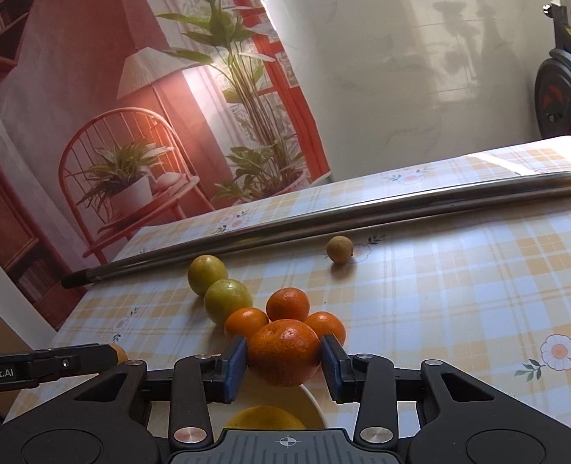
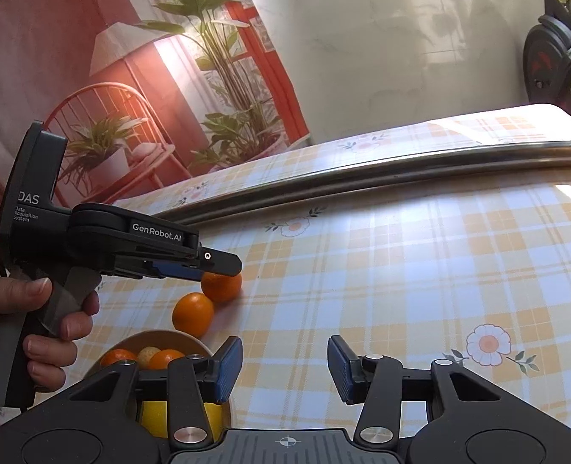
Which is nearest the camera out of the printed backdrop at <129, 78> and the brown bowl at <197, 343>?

The brown bowl

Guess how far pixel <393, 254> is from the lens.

249mm

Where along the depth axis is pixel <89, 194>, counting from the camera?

890mm

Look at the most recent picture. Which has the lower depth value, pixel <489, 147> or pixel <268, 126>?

Pixel <489, 147>

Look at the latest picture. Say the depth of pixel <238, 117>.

1067mm

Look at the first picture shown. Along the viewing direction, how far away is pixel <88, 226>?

873mm

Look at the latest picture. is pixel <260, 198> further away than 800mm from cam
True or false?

False

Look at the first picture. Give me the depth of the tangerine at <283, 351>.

124mm

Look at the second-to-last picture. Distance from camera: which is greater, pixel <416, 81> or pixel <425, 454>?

Pixel <416, 81>

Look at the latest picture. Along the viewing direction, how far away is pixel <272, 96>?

1093mm

